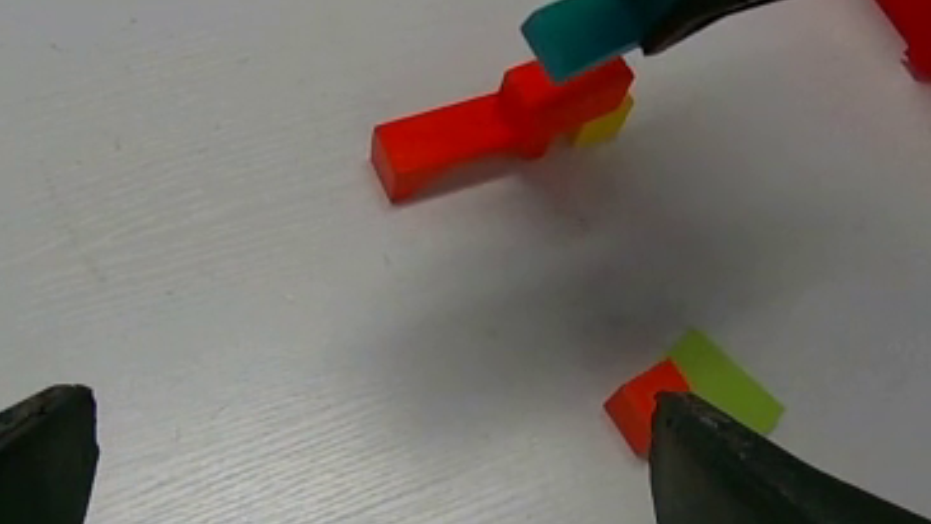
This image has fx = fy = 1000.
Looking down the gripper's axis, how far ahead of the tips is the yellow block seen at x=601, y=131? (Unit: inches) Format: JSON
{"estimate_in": 10.3}
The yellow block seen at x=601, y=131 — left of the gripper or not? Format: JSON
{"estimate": false}
